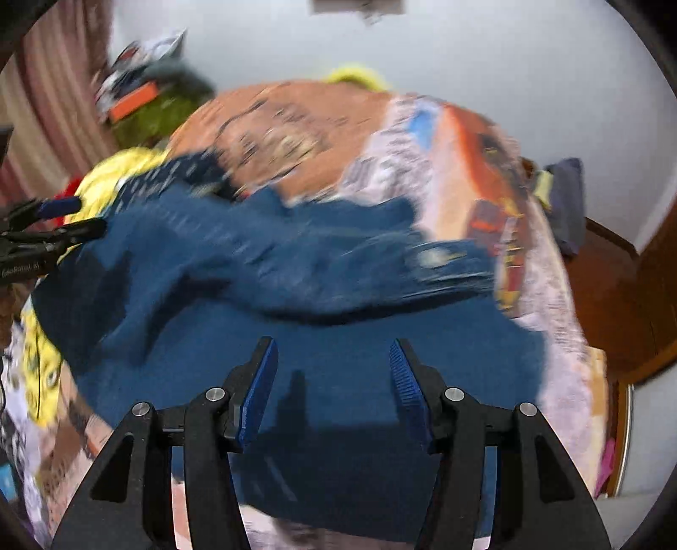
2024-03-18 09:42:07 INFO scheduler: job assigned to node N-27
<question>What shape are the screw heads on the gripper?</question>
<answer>Round</answer>
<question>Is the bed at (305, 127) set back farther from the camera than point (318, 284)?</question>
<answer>yes</answer>
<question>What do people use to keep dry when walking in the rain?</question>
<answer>An umbrella or raincoat</answer>
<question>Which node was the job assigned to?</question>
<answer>The job was assigned to node N-27.</answer>
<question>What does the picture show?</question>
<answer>A robot gripper with two black fingers is over a blue piece of clothing spread on a colorful printed cover, with other fabric items and a pale wall behind.</answer>
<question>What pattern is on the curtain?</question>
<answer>The curtain has vertical stripes.</answer>
